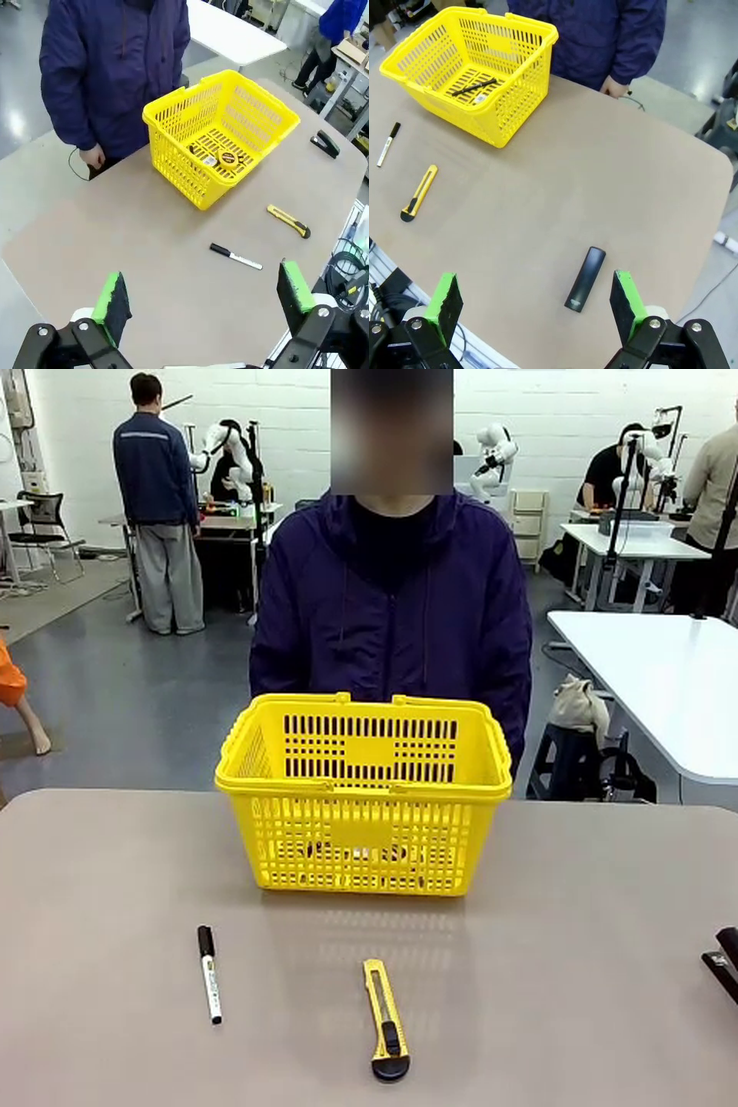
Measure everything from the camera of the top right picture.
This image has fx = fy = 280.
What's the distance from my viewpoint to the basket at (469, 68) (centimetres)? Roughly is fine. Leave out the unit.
72
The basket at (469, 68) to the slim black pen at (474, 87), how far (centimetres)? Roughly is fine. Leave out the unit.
9
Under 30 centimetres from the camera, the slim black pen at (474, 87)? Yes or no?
no
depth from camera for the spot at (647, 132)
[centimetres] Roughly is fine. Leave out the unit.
60
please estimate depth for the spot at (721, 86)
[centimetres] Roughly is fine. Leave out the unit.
183
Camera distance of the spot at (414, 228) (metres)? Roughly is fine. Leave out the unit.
0.55
